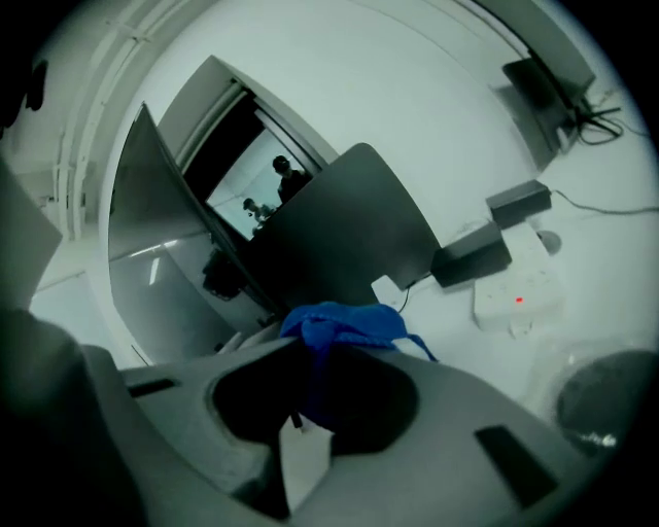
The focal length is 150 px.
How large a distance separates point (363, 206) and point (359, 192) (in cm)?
2.2

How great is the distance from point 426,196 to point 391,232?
14.0 cm

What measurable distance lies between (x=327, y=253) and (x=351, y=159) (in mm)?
157

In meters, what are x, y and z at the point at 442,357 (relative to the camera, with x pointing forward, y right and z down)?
(0.123, 0.125, 0.100)

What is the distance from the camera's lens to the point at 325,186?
0.231 meters

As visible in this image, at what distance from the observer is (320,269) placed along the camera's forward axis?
275 millimetres

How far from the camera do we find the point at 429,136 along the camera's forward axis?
0.237 metres

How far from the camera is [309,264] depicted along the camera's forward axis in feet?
0.908

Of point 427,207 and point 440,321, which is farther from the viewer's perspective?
point 427,207

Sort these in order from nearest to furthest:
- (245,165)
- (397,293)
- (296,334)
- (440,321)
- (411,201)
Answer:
(296,334), (440,321), (411,201), (397,293), (245,165)

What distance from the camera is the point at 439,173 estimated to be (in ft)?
0.829

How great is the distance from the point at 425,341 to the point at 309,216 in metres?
0.244

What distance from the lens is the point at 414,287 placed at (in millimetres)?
252

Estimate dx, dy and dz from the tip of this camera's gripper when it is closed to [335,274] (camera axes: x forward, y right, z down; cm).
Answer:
(16.5, 3.0, -3.1)

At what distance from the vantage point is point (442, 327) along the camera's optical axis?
0.151 meters

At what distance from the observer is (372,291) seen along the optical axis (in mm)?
265

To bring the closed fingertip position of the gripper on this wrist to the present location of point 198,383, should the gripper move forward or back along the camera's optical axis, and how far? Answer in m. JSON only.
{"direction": "back", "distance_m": 0.062}

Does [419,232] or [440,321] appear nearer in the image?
[440,321]

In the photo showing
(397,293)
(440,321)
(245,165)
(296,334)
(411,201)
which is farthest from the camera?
(245,165)

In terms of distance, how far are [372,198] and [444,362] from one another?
0.756ft

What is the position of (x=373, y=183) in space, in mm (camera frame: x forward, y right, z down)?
(216, 78, -119)

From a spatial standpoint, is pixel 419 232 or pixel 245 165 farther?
pixel 245 165

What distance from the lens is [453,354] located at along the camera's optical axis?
115 millimetres

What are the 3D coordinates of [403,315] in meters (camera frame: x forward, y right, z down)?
(0.221, 0.128, 0.085)

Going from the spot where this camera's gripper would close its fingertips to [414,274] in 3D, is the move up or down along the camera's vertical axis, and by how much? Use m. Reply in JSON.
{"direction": "up", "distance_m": 0.032}

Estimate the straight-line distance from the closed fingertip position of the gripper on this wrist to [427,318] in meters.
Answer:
0.168

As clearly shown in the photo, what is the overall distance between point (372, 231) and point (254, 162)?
71.4cm
